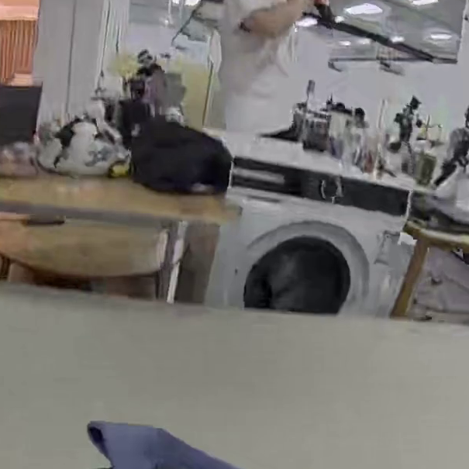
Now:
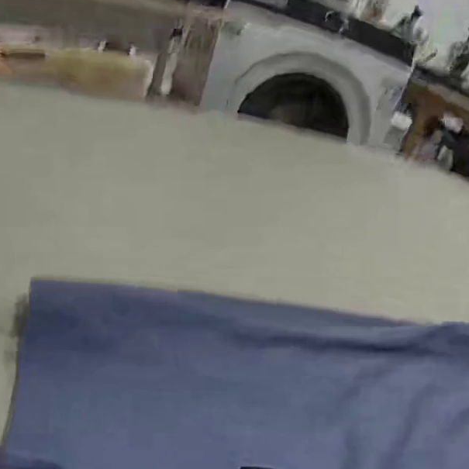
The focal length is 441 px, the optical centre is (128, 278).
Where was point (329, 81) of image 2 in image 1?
[328, 240]
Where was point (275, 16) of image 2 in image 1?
[273, 195]
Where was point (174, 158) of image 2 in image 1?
[183, 393]
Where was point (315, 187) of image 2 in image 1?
[306, 397]
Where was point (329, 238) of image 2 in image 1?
[312, 463]
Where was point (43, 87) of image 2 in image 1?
[67, 302]
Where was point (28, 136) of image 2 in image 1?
[60, 384]
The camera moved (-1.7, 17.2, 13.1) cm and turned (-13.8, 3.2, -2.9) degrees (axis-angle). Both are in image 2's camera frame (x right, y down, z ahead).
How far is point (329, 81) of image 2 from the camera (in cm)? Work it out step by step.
Same point in image 1: (328, 240)
Lens distortion: too large to triangulate
Estimated depth ≈ 104.3 cm
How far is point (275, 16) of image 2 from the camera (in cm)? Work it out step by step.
Same point in image 1: (273, 195)
Lens distortion: too large to triangulate
Estimated depth ≈ 93.5 cm
